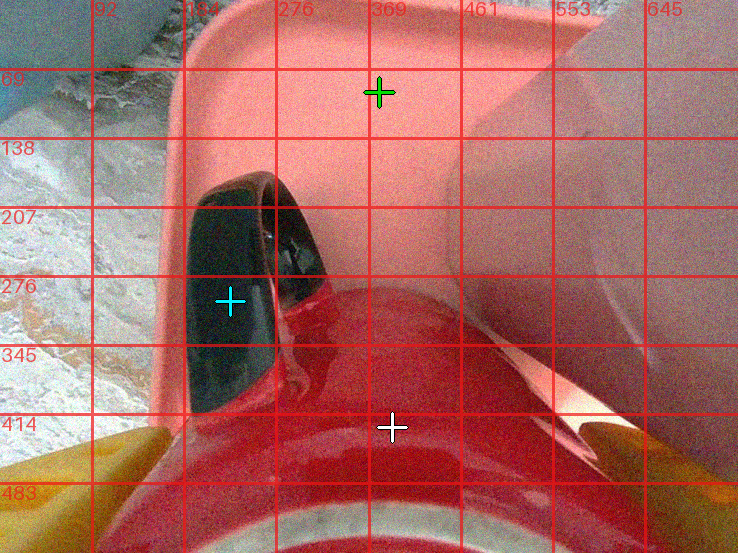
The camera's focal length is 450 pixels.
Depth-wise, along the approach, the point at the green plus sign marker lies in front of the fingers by 6.3 cm.
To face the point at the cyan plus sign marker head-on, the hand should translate 2.1 cm to the left and 4.1 cm up.
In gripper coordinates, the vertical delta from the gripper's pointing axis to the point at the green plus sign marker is 6.5 cm up.
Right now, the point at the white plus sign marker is 4.8 cm from the gripper tips.
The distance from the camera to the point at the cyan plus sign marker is 6.4 cm.
